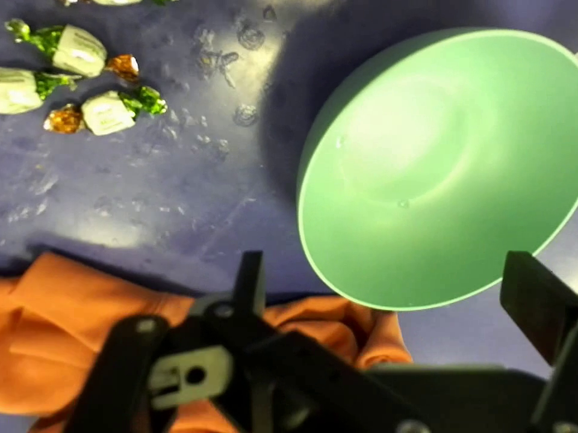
How far does the camera sit from the bowl @ (452, 157)? Answer in inches. Leave out the unit.
11.5
Need the farther of the surface at (173, 243) and the surface at (298, 51) from the camera.
surface at (173, 243)
Of the two, the surface at (439, 341) and the surface at (280, 74), which is closest to the camera?
surface at (280, 74)
farther from camera: the surface at (131, 258) or the surface at (250, 334)?
surface at (131, 258)
What's the z-distance of the surface at (266, 65) from the camera? Answer in inches. Leave out the unit.
9.5
Estimate the real-world distance between the bowl @ (452, 157) and the surface at (266, 65). Answer in inches. Leave out the unit.
5.4
